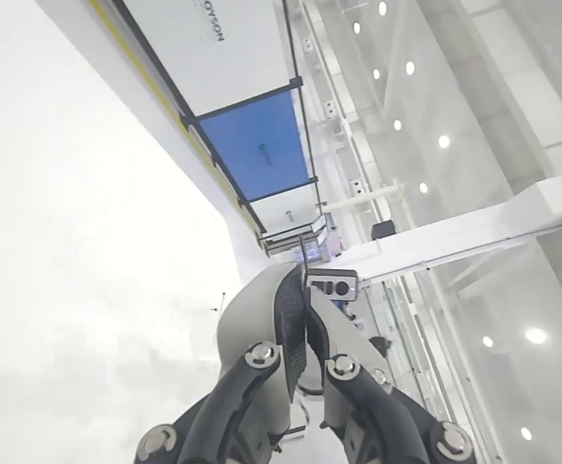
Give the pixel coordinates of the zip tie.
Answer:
(302, 252)

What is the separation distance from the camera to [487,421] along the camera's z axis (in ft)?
13.522

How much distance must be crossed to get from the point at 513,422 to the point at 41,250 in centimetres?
586.1

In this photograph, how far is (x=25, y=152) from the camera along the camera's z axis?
28.6cm

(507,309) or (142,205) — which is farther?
(507,309)

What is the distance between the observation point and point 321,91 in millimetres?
6500

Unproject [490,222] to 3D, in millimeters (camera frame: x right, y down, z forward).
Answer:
(2358, -106, 3235)

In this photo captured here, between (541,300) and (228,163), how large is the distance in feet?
13.268

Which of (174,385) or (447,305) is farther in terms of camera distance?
(447,305)

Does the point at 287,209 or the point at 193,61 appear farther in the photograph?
the point at 287,209

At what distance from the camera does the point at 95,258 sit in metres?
0.317

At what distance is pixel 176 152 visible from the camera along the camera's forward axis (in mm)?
2217

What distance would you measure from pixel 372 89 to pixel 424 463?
708.2cm

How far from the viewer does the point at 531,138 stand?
128.15 inches

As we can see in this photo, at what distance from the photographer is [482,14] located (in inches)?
151.76

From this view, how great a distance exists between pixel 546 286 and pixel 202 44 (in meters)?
4.308

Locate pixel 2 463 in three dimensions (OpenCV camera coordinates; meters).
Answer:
(-0.166, 0.136, 0.164)

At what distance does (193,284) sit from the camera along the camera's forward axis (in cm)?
51.2
